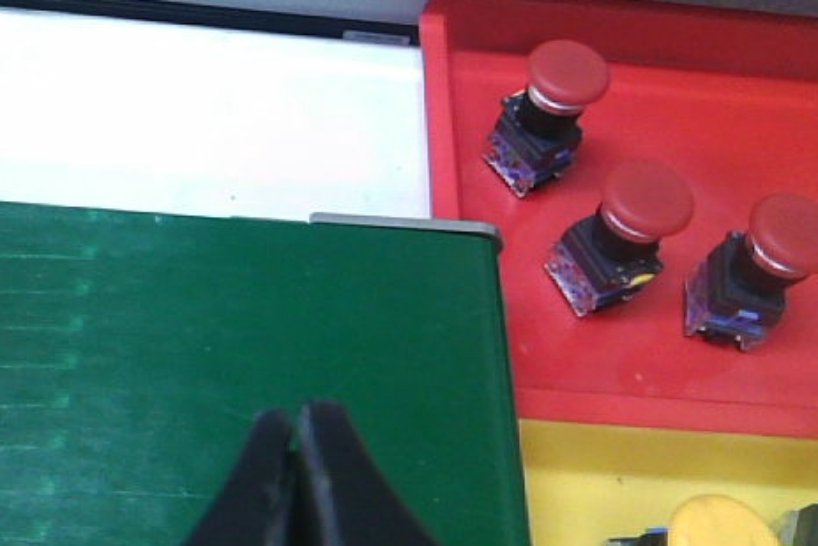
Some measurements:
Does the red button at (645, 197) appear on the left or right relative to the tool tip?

right

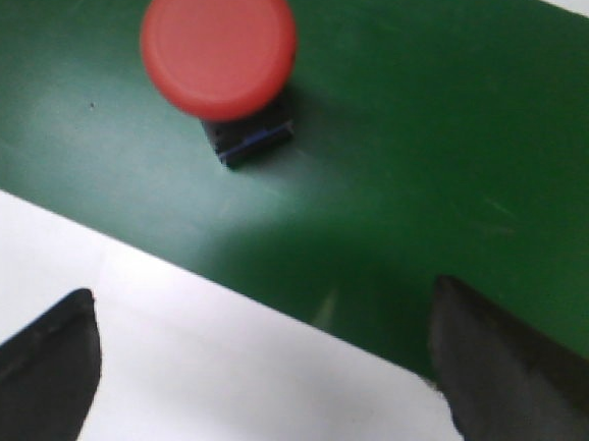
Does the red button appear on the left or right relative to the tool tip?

left

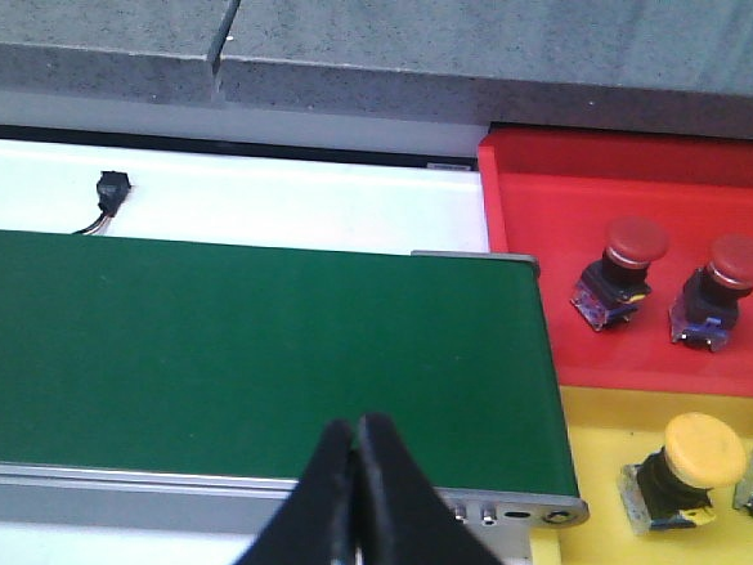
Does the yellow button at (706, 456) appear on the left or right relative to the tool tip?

right

